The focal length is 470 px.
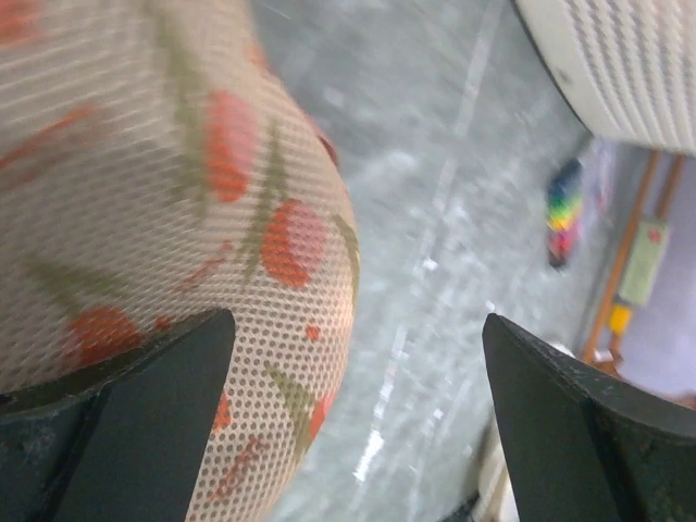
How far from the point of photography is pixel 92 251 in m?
0.104

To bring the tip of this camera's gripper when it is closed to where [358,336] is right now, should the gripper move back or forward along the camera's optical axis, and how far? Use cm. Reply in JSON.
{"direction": "forward", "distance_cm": 10.9}

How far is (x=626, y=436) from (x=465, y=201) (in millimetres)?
248

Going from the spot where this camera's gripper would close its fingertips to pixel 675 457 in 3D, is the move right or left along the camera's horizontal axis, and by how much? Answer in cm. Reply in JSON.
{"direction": "right", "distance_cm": 3.5}

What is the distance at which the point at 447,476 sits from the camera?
1.426 ft

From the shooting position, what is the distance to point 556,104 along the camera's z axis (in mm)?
355

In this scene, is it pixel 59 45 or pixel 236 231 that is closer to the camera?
pixel 59 45

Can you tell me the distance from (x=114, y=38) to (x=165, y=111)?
17 millimetres

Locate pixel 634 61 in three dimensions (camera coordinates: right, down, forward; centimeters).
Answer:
(16.4, -11.4, 25.7)

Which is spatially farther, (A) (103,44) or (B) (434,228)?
(B) (434,228)

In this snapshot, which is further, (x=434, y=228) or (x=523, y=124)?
(x=523, y=124)

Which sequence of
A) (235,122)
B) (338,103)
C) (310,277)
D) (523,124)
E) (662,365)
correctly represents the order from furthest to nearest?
(662,365) → (523,124) → (338,103) → (310,277) → (235,122)

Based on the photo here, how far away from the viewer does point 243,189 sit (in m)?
0.128

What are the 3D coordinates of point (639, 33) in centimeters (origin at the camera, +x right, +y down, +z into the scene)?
(15.1, -11.8, 23.2)

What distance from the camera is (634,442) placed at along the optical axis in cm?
6.0

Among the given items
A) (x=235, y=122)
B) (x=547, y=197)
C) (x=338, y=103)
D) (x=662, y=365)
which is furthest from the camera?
(x=662, y=365)

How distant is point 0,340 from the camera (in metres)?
0.095

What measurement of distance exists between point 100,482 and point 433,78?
220 millimetres

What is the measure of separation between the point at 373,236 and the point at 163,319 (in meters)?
0.138

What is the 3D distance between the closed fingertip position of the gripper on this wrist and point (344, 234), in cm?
3.1

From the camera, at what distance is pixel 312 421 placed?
0.550ft

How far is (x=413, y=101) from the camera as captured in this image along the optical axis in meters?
0.231

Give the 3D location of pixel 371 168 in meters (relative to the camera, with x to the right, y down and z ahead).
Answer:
(0.011, -0.044, 0.224)

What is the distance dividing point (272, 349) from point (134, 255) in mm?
54

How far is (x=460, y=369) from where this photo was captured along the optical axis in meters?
0.377

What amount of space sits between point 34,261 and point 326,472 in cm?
22.7

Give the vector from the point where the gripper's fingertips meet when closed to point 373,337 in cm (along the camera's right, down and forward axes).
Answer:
(1.2, 2.6, 12.1)
